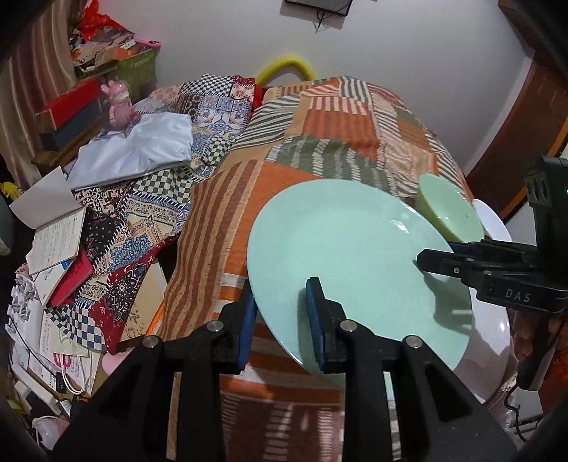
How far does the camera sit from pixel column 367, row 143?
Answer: 15.7 inches
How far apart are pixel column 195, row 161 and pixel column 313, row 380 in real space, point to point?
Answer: 21.7 inches
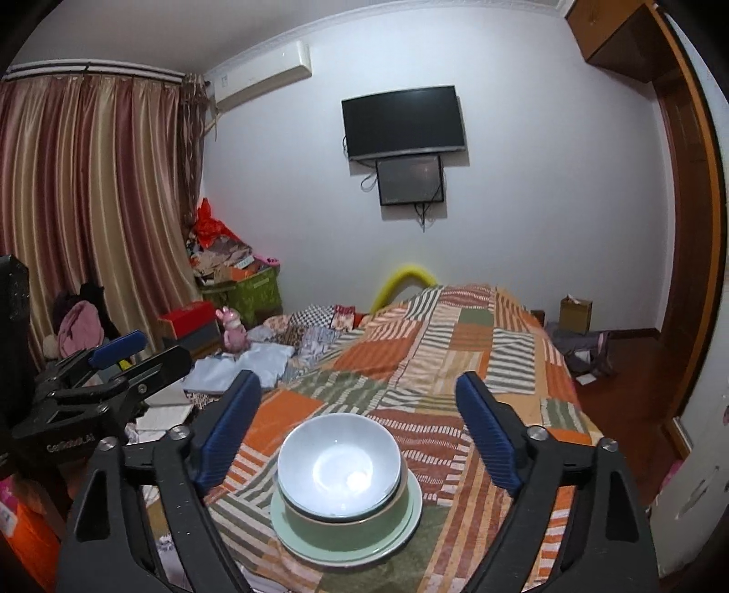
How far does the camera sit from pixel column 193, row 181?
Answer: 74.4 inches
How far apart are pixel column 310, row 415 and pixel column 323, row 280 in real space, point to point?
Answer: 61.3 inches
